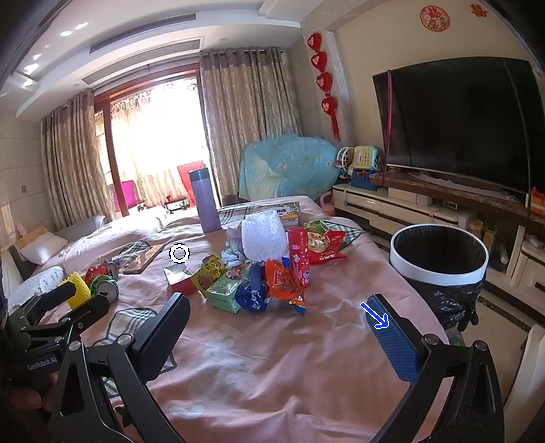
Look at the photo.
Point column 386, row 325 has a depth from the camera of 7.8 centimeters.
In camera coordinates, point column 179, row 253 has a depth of 48.2 centimeters.
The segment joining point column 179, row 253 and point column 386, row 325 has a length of 49.8 centimeters.
